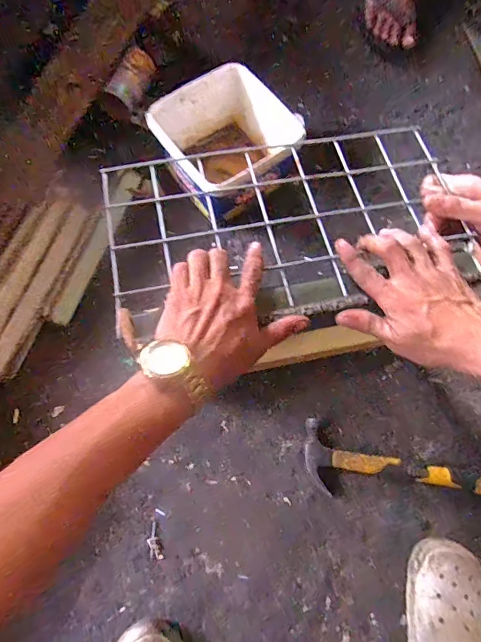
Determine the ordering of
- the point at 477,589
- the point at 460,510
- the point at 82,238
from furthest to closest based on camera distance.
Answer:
the point at 82,238 → the point at 460,510 → the point at 477,589

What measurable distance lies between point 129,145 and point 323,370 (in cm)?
52.3

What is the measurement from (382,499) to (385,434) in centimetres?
8.9

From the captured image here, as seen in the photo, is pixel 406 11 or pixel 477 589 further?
pixel 406 11

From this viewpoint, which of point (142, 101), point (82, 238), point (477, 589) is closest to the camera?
point (477, 589)

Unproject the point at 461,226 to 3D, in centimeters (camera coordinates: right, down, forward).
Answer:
(24.9, -10.6, 45.6)

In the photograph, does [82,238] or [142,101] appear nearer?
[82,238]

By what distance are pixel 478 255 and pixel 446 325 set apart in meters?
0.12

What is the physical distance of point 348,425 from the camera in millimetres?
600

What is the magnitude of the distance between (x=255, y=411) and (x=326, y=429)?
10.8cm

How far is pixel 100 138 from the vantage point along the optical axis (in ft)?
2.30

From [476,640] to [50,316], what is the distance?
2.293ft

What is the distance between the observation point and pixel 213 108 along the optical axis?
0.68 metres

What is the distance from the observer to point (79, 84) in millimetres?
662

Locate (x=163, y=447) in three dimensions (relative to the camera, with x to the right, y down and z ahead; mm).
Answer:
(-110, 182, 578)

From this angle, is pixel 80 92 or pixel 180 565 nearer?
pixel 180 565

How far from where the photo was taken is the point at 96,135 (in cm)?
69.8

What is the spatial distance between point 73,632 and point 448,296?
1.941 feet

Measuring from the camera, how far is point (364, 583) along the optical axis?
537 millimetres

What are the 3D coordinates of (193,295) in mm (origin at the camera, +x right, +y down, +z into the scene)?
(-43, -24, 372)

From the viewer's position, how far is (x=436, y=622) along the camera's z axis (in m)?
0.48

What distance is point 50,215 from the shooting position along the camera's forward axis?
64.0 cm

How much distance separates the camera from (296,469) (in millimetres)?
581
